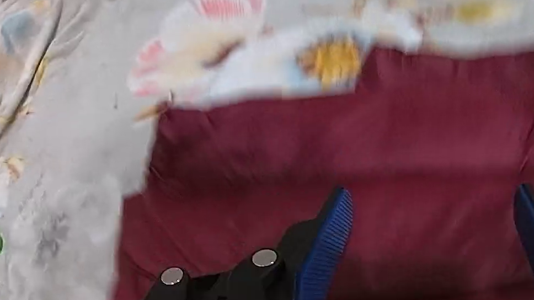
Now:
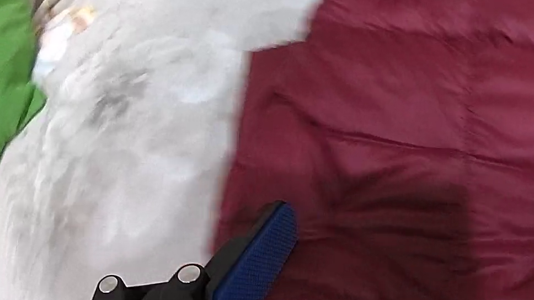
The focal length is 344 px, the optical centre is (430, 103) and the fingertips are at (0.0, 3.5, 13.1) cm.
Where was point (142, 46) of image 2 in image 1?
[61, 192]
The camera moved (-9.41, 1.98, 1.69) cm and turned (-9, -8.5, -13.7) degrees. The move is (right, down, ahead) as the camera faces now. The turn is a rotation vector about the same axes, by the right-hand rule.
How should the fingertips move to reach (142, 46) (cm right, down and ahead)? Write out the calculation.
In image 1: (61, 192)
Lens distortion: too large to triangulate
Depth by eye ≈ 21.1 cm
Right of the camera ≈ -24.3 cm
Down from the camera ≈ -4.8 cm
Offset = (right, down, depth) − fingertips = (-24.3, -4.8, 21.1) − (0.0, 3.5, 13.1) = (-24.3, -8.3, 8.0) cm
If I closed now, would that point be between the fingertips? no
